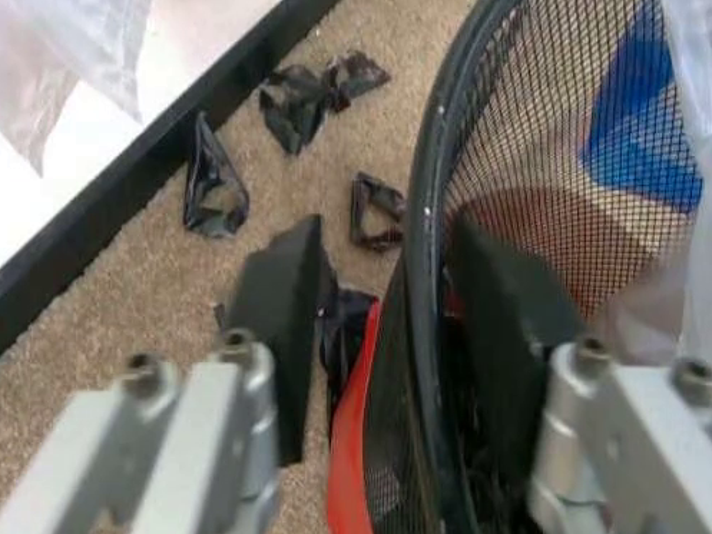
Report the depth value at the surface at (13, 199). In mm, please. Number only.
252
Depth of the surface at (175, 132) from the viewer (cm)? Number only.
34.7
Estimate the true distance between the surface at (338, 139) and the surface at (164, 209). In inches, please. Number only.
6.4
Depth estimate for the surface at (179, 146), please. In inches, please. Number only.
14.1
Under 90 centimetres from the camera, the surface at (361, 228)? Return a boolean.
True
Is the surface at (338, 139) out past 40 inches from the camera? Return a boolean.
False
